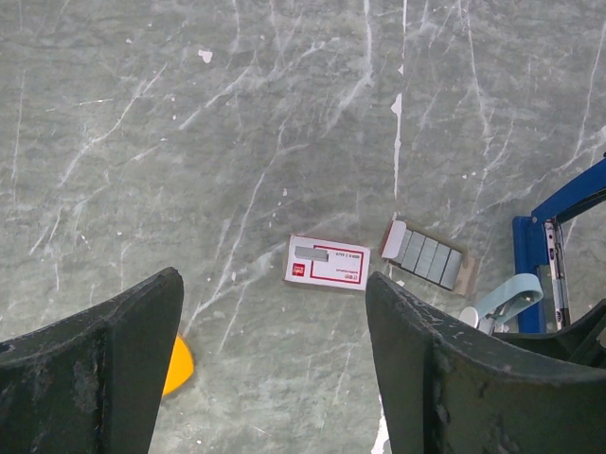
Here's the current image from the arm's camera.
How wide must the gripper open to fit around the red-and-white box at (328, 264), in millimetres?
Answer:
36
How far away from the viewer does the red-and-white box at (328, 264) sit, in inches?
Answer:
13.2
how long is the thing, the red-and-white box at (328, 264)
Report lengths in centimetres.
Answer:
6.7
